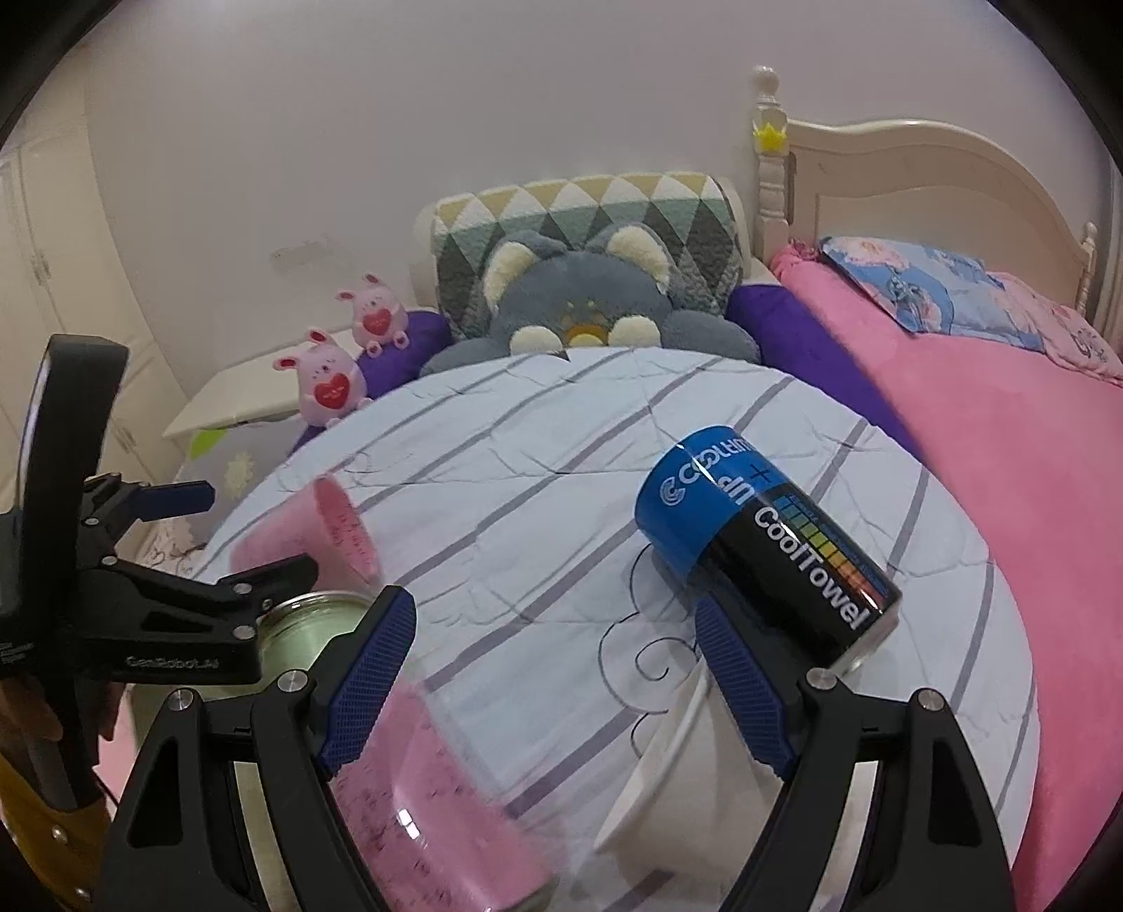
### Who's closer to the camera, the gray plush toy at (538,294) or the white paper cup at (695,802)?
The white paper cup

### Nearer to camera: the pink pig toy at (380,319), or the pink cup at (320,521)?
The pink cup

